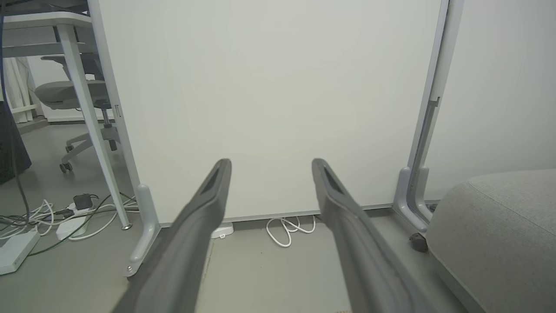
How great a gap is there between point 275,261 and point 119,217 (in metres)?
0.745

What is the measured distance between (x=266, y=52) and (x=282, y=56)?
0.051 meters

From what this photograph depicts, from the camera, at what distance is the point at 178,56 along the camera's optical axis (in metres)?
0.590

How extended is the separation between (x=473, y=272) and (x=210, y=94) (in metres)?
0.801

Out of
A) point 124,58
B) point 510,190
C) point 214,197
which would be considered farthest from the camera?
point 124,58

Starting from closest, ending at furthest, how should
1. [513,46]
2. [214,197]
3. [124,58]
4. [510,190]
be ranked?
1. [214,197]
2. [510,190]
3. [124,58]
4. [513,46]

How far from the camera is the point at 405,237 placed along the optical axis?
797 millimetres

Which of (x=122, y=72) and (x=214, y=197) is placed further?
(x=122, y=72)

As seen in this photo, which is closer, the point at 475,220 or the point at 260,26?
the point at 475,220

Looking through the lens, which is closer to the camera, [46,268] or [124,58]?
[124,58]

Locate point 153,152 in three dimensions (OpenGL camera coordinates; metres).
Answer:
(-0.403, -0.007, -0.680)

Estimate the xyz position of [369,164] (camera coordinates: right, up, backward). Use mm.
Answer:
(335, -52, -785)

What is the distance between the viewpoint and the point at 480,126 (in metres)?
0.775

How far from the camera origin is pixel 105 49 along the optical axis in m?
0.562

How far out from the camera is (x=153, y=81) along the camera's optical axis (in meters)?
0.605

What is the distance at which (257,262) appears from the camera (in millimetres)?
708

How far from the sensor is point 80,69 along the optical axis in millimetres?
690

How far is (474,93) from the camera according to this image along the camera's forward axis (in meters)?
0.724

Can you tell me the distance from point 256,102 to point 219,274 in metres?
0.555

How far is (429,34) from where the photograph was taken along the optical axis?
64.0 centimetres

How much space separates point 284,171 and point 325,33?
455 millimetres

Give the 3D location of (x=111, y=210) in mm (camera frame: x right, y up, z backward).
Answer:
(-786, -286, -980)

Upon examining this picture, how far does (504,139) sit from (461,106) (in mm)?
284
